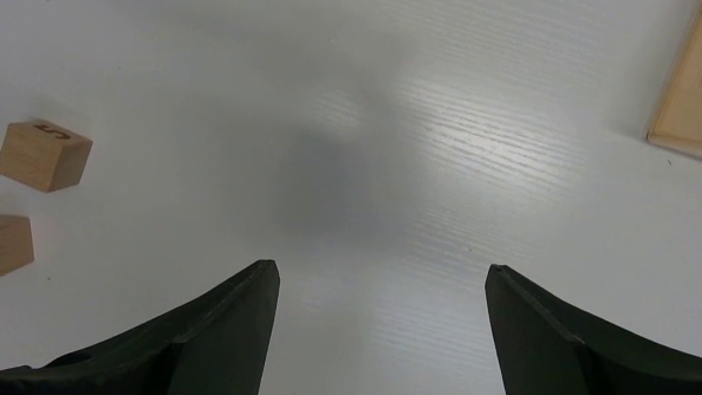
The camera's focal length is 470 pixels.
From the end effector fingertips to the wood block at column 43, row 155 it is 218 mm.
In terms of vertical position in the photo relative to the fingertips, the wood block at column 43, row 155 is further up.
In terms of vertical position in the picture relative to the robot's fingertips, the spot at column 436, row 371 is further down.
